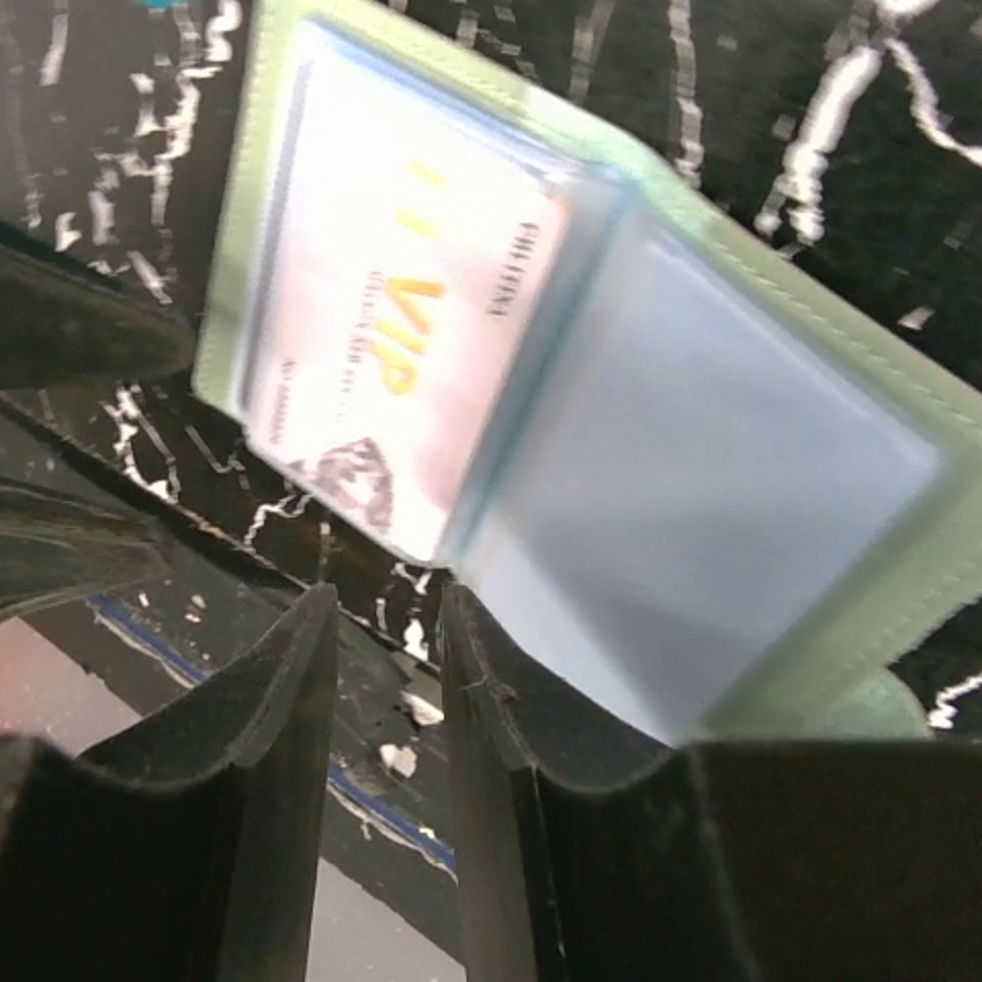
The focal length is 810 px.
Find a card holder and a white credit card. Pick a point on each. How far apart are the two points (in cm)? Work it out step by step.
Card holder: pixel (487, 332), depth ≈ 14.7 cm
White credit card: pixel (420, 236), depth ≈ 14.6 cm
Gap across the image ≈ 2.1 cm
Depth gap = 14.7 - 14.6 = 0.1 cm
Distance = sqrt(gap across the image^2 + depth gap^2) = sqrt(2.1^2 + 0.1^2) = 2.1 cm
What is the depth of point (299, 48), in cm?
14.8
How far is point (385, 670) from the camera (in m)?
0.24
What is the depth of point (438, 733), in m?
0.24
